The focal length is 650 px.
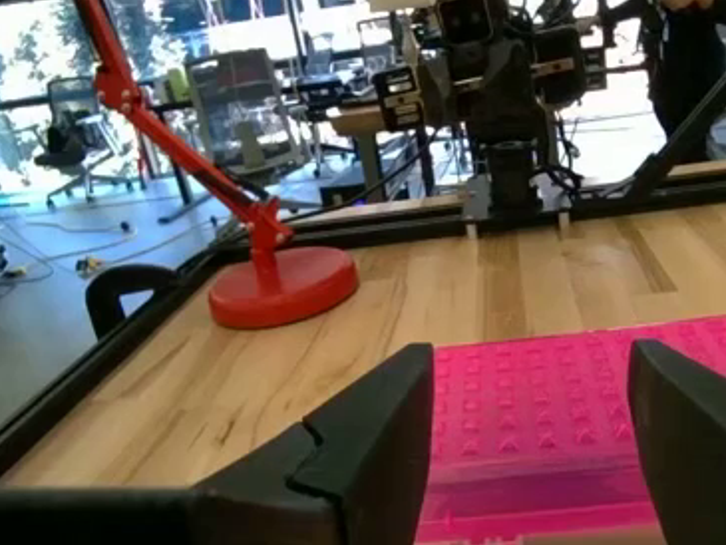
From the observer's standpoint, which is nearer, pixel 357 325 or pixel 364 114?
pixel 357 325

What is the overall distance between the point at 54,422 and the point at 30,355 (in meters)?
2.715

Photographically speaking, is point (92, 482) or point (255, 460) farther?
point (92, 482)

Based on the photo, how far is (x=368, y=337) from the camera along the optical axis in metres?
0.557

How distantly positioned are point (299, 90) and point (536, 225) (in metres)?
3.523

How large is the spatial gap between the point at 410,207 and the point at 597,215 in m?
0.251

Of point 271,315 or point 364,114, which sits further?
point 364,114

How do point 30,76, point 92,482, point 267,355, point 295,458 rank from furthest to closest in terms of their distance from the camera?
point 30,76 → point 267,355 → point 92,482 → point 295,458

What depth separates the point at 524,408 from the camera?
0.992ft

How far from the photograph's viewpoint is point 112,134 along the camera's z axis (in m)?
5.106

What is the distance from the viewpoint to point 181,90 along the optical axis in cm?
402.1

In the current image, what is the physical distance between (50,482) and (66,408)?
0.094m

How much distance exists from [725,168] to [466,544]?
2.208 feet

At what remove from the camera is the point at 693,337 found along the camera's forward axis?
326mm

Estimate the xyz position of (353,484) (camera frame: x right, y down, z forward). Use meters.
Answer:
(-0.001, 0.021, 0.064)

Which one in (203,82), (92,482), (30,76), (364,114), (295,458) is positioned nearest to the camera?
(295,458)

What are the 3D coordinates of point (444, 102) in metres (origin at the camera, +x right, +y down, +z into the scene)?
(0.073, -0.150, 0.564)

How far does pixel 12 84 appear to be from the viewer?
16.748 ft

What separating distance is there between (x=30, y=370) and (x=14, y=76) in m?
3.134

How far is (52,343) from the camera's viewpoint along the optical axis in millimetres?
3050

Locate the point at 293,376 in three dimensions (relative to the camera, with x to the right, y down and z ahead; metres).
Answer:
(-0.052, 0.081, 0.518)

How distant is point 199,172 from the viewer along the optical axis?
0.666 meters

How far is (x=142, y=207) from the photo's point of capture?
16.198ft
